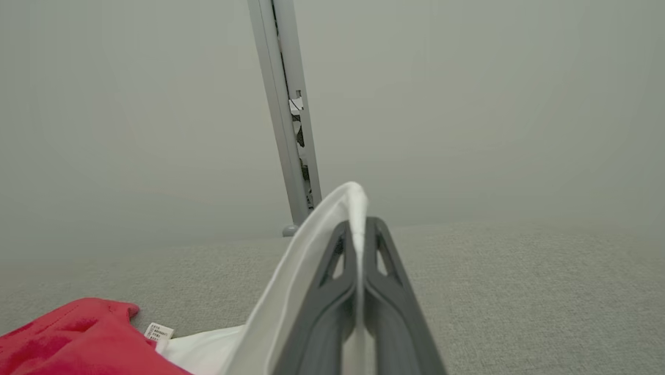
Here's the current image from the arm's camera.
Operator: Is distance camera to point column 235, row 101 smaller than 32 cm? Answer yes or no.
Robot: No
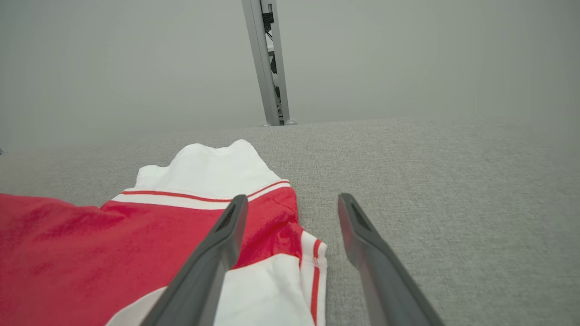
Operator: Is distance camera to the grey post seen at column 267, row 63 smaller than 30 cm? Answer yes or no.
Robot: No
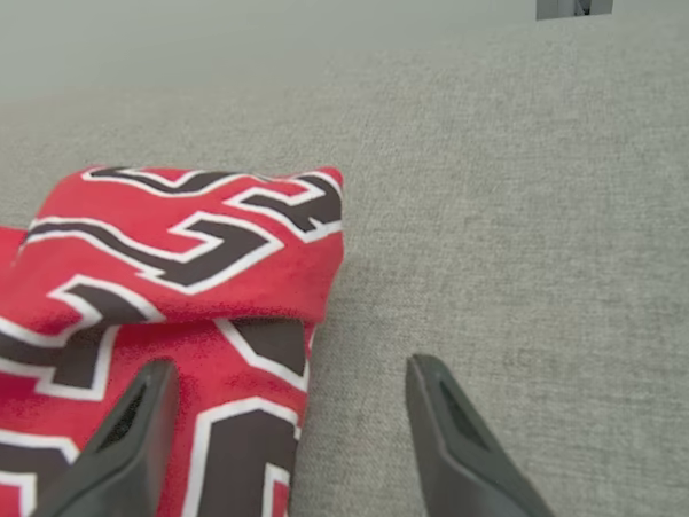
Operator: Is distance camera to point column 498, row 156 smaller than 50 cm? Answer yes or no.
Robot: Yes
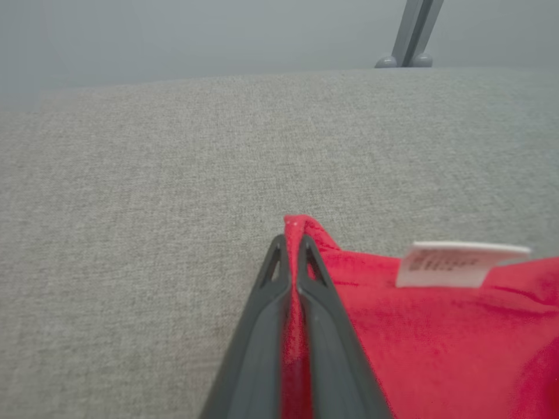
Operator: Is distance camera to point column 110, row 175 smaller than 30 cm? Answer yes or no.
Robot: Yes
